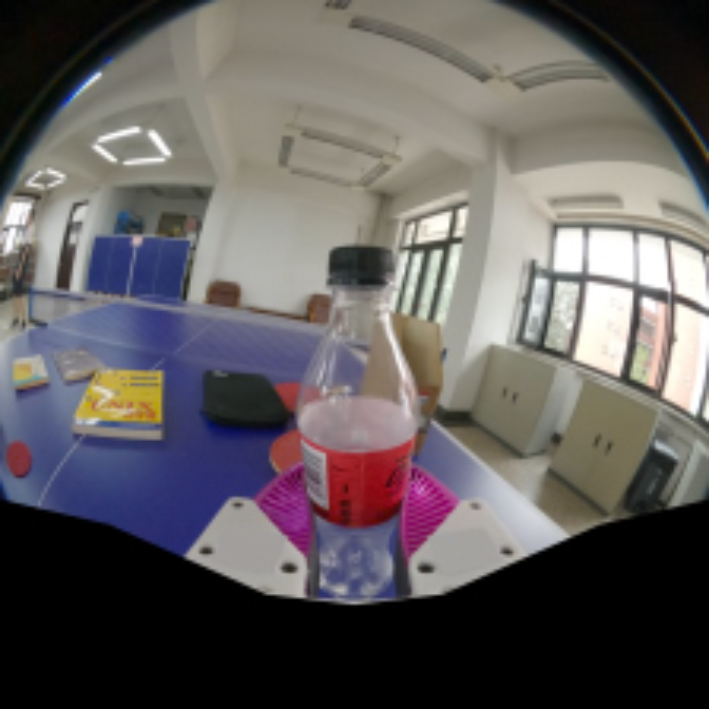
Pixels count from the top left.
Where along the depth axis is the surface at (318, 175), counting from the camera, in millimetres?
4502 millimetres
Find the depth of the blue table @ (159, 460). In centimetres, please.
30.1 centimetres
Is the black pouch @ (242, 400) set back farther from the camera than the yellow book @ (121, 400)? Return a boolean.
true
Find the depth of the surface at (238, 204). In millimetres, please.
5075 millimetres
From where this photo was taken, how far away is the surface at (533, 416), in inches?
84.9 inches
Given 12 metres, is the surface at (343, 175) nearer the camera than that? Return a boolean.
true
